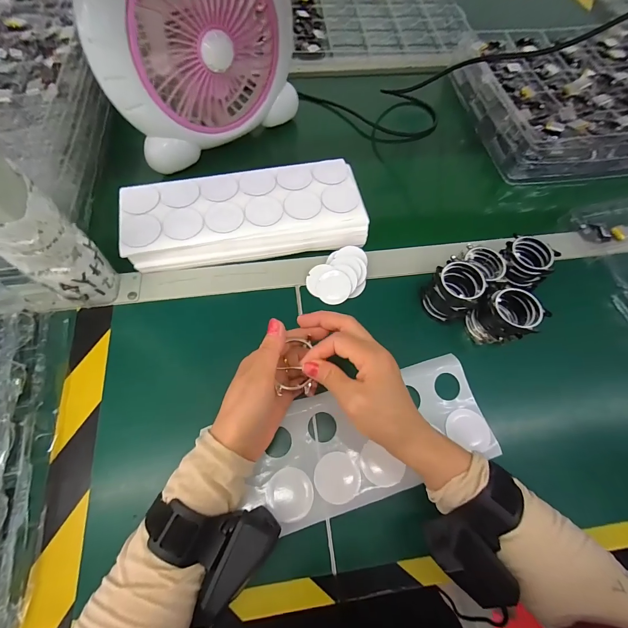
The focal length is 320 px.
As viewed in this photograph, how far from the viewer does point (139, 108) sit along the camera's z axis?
377mm

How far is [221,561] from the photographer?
9.07 inches

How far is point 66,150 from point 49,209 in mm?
172

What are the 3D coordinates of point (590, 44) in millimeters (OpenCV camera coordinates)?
(483, -472, 552)

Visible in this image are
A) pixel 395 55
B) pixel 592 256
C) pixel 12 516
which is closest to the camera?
pixel 12 516

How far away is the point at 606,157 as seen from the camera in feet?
1.49

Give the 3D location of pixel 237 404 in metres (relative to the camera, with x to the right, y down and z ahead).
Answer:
(-0.060, 0.070, 0.246)

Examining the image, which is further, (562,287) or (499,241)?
(562,287)

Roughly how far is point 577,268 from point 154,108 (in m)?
0.58

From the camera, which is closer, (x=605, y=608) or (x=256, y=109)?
(x=605, y=608)

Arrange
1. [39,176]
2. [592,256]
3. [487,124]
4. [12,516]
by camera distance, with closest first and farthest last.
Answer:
[12,516] < [39,176] < [592,256] < [487,124]

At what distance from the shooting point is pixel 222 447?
23.9 centimetres

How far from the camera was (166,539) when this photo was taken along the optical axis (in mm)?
222

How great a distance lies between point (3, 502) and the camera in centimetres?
26.5

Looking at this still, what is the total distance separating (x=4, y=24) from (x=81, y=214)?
0.32 meters

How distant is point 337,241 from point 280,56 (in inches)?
10.89

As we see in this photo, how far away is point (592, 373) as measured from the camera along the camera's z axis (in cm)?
38.5

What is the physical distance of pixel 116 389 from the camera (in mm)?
383

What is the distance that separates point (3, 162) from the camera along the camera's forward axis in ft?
0.77

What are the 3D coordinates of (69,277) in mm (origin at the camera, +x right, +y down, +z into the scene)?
(-235, -35, 303)

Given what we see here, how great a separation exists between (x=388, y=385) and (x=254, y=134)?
1.565 feet

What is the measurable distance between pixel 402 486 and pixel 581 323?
324 mm
